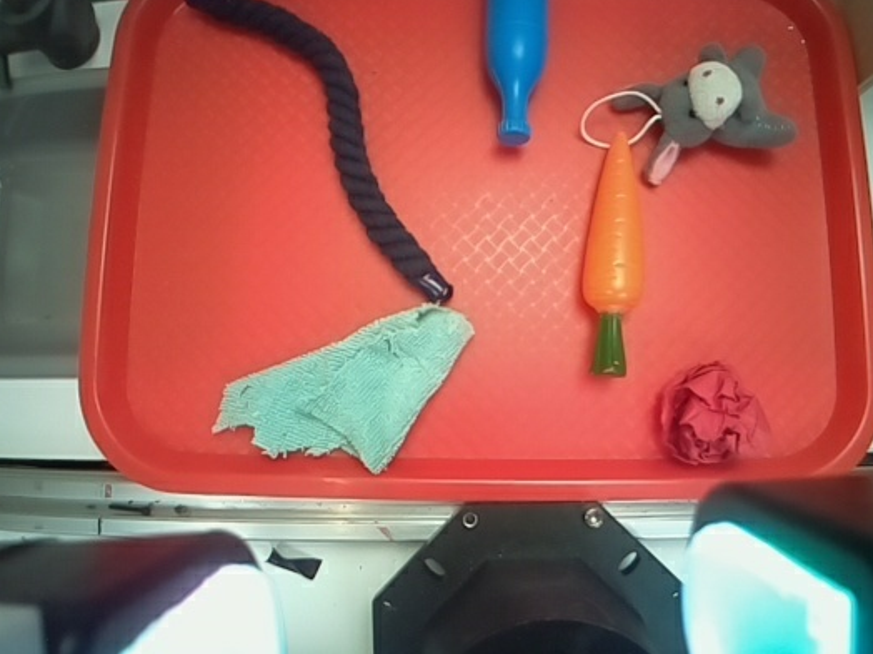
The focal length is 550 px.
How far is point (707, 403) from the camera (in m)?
0.266
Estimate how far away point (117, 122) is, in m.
0.271
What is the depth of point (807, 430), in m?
0.284
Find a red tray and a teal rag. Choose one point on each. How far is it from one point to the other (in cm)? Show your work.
Red tray: at (99, 270), depth ≈ 26.6 cm
Teal rag: at (350, 393), depth ≈ 26.3 cm
Difference in the image plane ≈ 14.4 cm
Depth difference = 26.6 - 26.3 = 0.3 cm
Total distance = √(difference in the image plane² + depth difference²) = √(14.4² + 0.3²) = 14.4 cm
